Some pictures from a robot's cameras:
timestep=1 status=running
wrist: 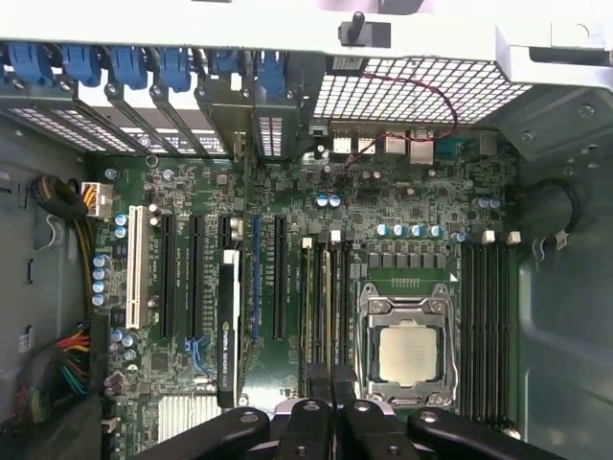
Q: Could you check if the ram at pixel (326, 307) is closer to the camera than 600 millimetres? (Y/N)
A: Y
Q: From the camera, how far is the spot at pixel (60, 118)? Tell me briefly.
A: About 197 millimetres from the camera.
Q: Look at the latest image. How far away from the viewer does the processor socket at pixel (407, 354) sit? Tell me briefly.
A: About 281 millimetres from the camera.
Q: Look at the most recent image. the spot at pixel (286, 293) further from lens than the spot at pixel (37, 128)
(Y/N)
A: Y
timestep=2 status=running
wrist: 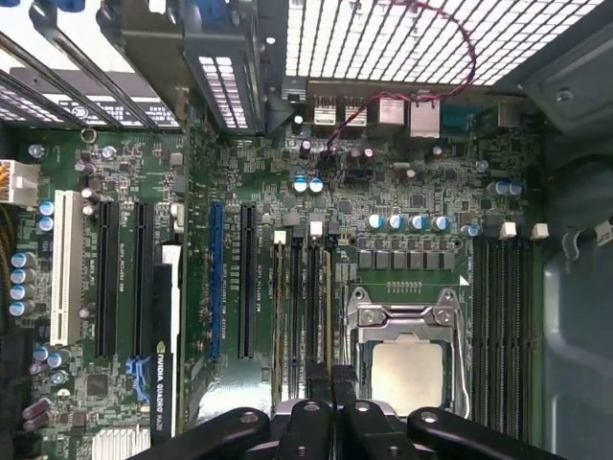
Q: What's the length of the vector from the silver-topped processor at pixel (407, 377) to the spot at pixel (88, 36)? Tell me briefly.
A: 225 millimetres
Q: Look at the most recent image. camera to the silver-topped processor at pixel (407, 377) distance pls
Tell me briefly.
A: I'd say 225 millimetres.
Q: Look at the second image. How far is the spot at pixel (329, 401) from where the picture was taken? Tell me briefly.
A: Somewhere near 124 millimetres.
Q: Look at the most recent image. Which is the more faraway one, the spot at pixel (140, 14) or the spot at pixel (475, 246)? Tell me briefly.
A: The spot at pixel (475, 246) is more distant.
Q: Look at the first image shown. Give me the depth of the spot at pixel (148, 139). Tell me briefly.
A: Around 241 millimetres.
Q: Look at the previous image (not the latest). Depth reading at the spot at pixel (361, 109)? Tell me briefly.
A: Somewhere near 235 millimetres.
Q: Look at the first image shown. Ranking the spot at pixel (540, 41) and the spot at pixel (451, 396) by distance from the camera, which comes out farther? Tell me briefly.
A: The farther one is the spot at pixel (451, 396).
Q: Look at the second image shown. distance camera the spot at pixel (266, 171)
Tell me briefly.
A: 231 millimetres or so.
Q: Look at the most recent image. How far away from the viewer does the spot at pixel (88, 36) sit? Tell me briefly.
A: 128 millimetres.
